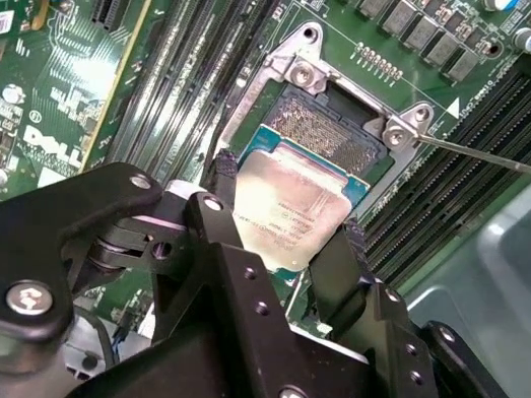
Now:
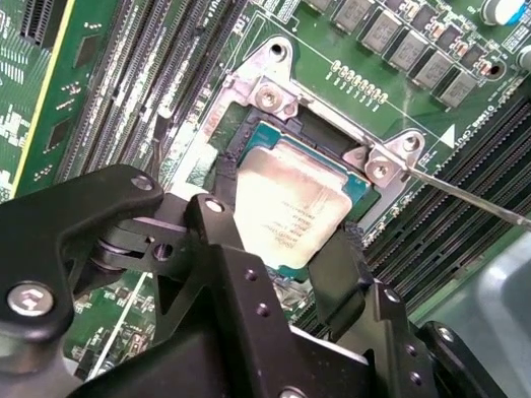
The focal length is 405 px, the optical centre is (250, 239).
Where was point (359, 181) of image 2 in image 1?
[376, 149]
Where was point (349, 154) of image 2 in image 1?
[369, 124]
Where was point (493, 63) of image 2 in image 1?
[493, 43]
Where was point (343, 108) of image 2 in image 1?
[365, 83]
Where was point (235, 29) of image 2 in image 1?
[274, 16]
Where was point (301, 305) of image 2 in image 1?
hidden
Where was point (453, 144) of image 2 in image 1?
[458, 115]
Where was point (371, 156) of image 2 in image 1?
[387, 126]
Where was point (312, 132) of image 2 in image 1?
[337, 105]
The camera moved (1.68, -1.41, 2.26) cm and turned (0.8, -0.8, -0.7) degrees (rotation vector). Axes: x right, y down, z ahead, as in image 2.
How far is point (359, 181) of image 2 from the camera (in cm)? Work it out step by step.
In image 1: (376, 149)
Lens distortion: small
With the camera's turn undone = (376, 149) rotated by (-0.8, 0.8, 0.7) degrees = (383, 156)
Parallax in y = 156 - 181 = -25 px
Pixels from centre = 156 - 239 = -83 px
Depth = (focal length · move down - pixels from centre · move ahead) / parallax = (405 · (-1.41) - (-83) · 2.26) / (-25) = (-571.05 - (-187.58)) / (-25) = -383.47 / (-25) = 15.3 cm
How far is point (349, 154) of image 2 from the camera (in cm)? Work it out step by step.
In image 1: (369, 124)
Lens distortion: small
With the camera's turn undone = (369, 124) rotated by (-0.8, 0.8, 0.7) degrees = (376, 131)
Parallax in x = 376 - 349 = 27 px
Pixels from centre = 376 - 250 = 126 px
Depth = (focal length · move right - pixels from centre · move ahead) / parallax = (405 · 1.68 - 126 · 2.26) / 27 = (680.4 - 284.76) / 27 = 395.64 / 27 = 14.7 cm
